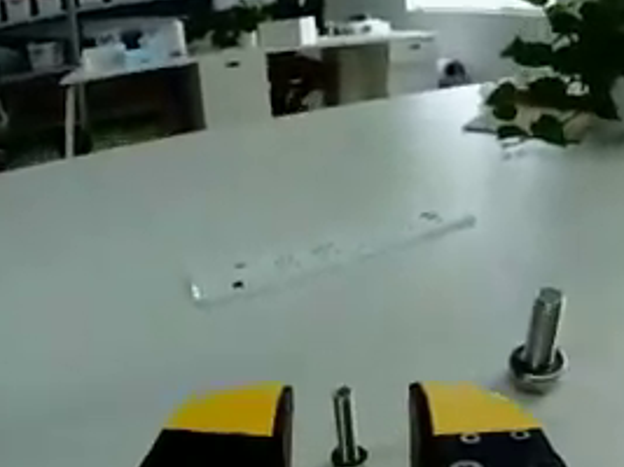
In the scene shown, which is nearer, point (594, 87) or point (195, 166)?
point (594, 87)

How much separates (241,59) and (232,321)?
311.1 cm

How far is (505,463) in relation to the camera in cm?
7.9

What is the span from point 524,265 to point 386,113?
2.055 ft

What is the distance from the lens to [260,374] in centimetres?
31.8

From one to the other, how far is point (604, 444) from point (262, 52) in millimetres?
3330

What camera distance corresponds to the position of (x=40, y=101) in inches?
172.46

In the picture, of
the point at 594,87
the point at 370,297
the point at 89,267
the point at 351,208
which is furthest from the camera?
the point at 594,87

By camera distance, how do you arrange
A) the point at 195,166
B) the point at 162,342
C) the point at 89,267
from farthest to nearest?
the point at 195,166
the point at 89,267
the point at 162,342

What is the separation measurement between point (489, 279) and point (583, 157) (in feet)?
1.204

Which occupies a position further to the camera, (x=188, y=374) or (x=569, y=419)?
(x=188, y=374)

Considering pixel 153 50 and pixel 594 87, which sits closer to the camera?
pixel 594 87

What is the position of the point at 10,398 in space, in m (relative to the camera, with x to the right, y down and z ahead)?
(-0.215, 0.125, 0.291)

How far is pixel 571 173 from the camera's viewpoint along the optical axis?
0.572 m

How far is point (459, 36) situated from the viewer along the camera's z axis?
11.869 ft

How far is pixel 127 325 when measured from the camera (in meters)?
0.374

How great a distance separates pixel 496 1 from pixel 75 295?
3.649 m

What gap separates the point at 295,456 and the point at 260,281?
19.4 cm

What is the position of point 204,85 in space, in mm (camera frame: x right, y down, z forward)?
(-735, -983, 3158)

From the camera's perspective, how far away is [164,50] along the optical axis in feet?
11.037

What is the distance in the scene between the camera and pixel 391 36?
3239 mm

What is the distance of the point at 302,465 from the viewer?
247mm

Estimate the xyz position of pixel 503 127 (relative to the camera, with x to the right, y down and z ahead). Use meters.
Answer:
(0.274, -0.147, 0.653)
